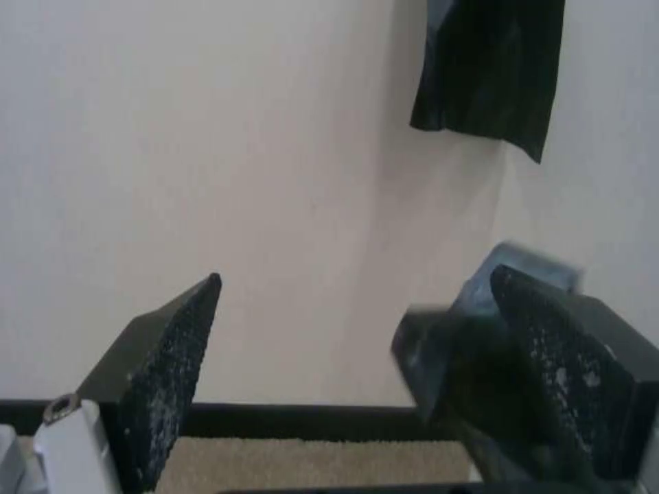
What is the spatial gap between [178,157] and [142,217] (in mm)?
85

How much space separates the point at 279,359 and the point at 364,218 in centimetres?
22.1

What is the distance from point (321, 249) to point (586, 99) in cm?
35.2

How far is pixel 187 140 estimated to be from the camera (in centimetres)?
40.1

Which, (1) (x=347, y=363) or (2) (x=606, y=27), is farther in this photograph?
(1) (x=347, y=363)

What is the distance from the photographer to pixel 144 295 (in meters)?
0.48

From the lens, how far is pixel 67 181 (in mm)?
421

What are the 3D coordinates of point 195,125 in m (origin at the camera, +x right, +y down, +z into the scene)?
(-0.157, -0.110, 0.395)

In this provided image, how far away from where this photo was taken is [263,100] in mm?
388

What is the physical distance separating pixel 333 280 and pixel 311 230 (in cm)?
6.7

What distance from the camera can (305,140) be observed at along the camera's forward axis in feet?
1.33

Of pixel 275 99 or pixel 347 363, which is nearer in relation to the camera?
pixel 275 99

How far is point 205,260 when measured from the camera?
1.512 feet

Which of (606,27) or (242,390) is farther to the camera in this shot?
(242,390)

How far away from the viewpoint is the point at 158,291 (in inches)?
18.73

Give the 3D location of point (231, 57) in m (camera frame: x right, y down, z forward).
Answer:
(-0.108, -0.161, 0.372)

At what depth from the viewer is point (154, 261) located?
456 mm

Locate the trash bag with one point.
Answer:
(447, 356)
